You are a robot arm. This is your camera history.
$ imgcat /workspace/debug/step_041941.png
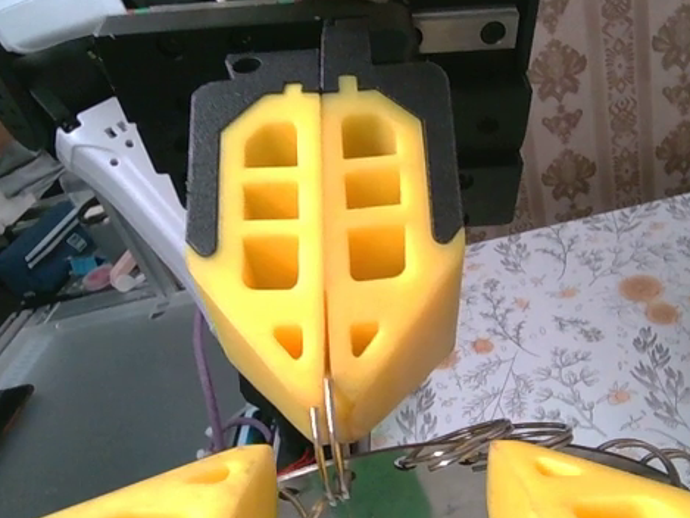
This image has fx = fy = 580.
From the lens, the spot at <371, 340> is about 9.9 cm away.
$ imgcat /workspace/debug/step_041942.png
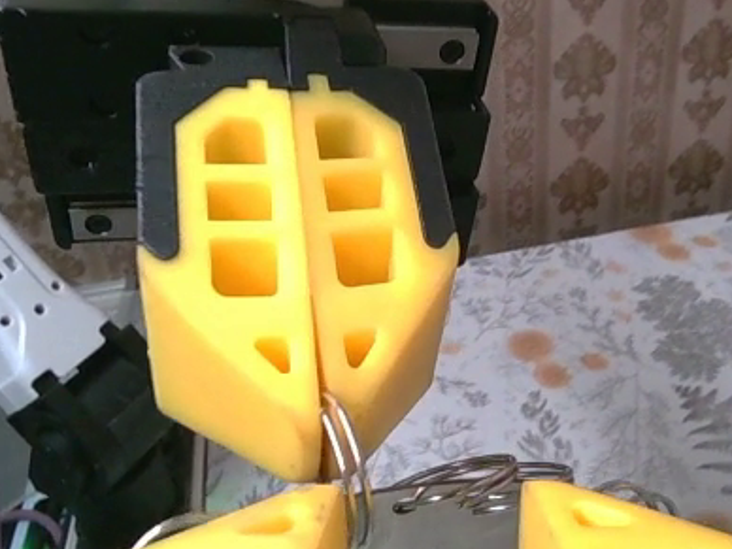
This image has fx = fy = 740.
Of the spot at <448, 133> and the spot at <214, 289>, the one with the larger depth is the spot at <448, 133>.
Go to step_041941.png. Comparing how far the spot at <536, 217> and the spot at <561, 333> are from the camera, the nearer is the spot at <561, 333>.
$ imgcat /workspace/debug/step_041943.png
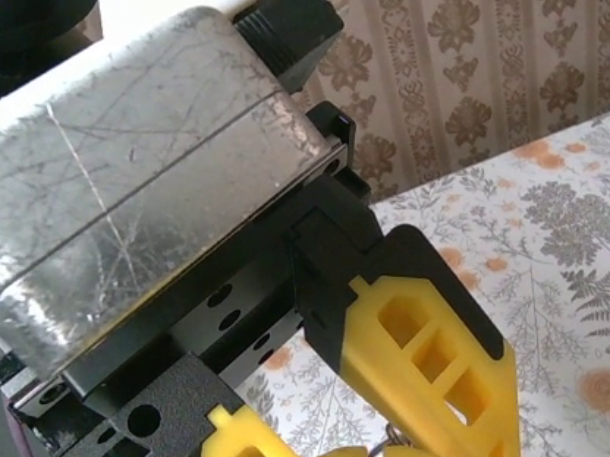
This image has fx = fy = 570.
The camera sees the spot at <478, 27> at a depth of 70.2 cm.
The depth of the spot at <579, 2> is 70.8 cm.
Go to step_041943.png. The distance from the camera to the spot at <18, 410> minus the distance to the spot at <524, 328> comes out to -37.6 cm.
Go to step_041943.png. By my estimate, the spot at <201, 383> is 11.9 cm from the camera.
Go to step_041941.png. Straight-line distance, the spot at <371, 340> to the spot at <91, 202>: 88.2 cm.
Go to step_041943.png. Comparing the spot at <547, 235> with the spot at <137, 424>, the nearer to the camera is the spot at <137, 424>.
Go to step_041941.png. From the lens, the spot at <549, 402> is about 46.8 cm away.
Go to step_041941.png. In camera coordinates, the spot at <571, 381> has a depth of 47.8 cm.
